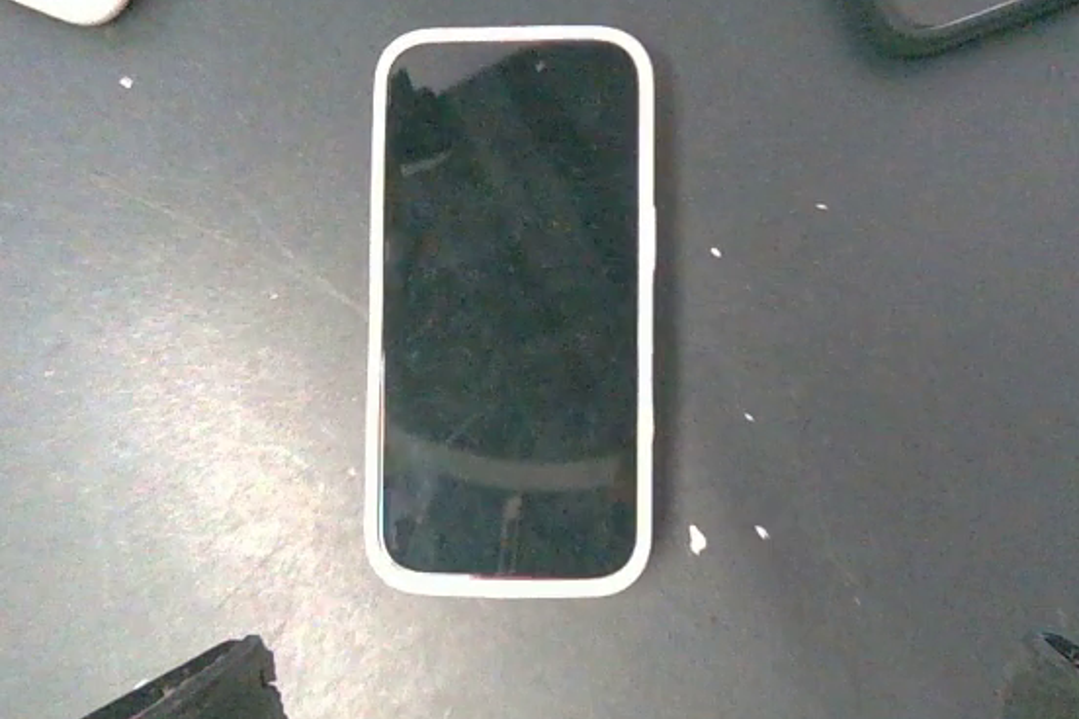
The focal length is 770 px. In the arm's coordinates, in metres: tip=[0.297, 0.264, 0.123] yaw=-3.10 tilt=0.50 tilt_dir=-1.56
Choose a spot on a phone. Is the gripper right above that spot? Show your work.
Phone: pixel (515, 133)
Where the gripper would land: (632, 556)
Error right in the image ≈ -0.031 m
Error up in the image ≈ 0.113 m
Image right, in the arm's axes = (cos(yaw), sin(yaw)) = (cos(-3.10), sin(-3.10)) = (-0.999, -0.042)
Image up, in the arm's axes = (-sin(yaw), cos(yaw)) = (0.042, -0.999)
Move = error right × image right + error up × image up = -0.031 × (-0.999, -0.042) + 0.113 × (0.042, -0.999) = (0.036, -0.112) m
Goal = tip + move = (0.297, 0.264) + (0.036, -0.112) = (0.333, 0.152) m
Distance to move = √(0.036² + (-0.112)²) = 0.118 m
Lined up (within 0.02 m)? 0.118 ≥ 0.02, so no
